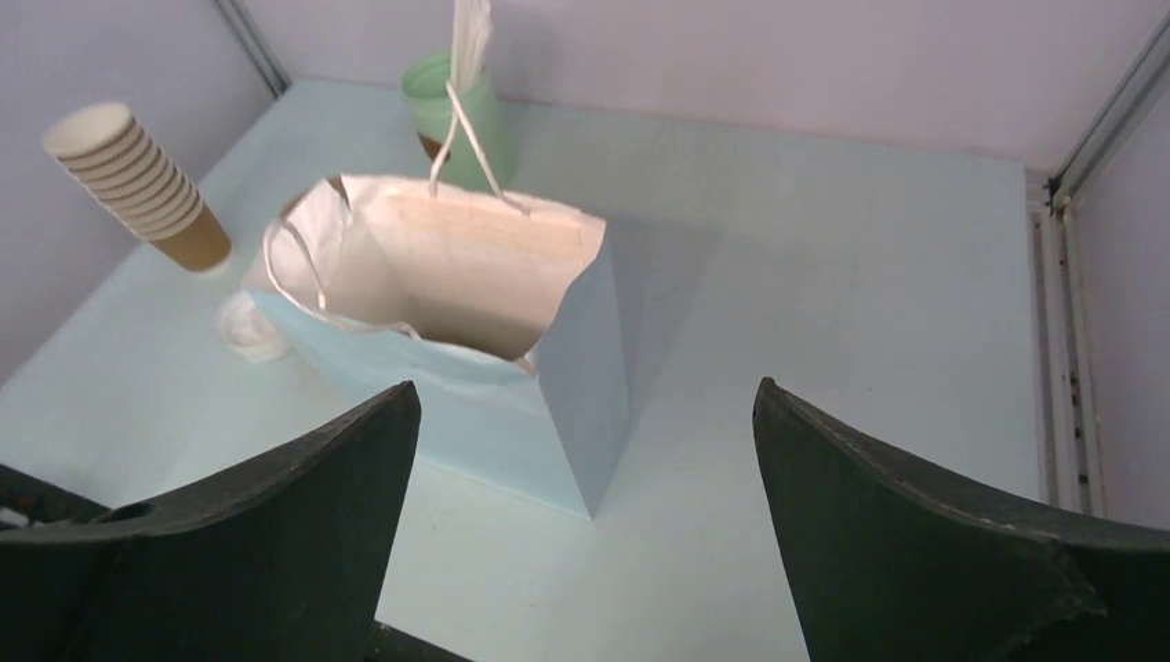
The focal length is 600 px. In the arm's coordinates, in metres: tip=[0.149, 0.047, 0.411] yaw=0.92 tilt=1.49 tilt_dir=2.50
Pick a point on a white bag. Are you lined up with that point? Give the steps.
White bag: at (432, 283)
Spot straight below the gripper: (654, 631)
Error right in the image ≈ -0.171 m
Error up in the image ≈ 0.257 m
Image right, in the arm's axes = (cos(yaw), sin(yaw)) = (cos(0.92), sin(0.92)) = (0.606, 0.796)
Image up, in the arm's axes = (-sin(yaw), cos(yaw)) = (-0.796, 0.606)
Move = error right × image right + error up × image up = -0.171 × (0.606, 0.796) + 0.257 × (-0.796, 0.606) = (-0.308, 0.020) m
Goal = tip + move = (0.149, 0.047) + (-0.308, 0.020) = (-0.159, 0.067) m
Length of the move = √((-0.308)² + 0.020²) = 0.309 m
Lined up (within 0.02 m)? 0.309 ≥ 0.02, so no
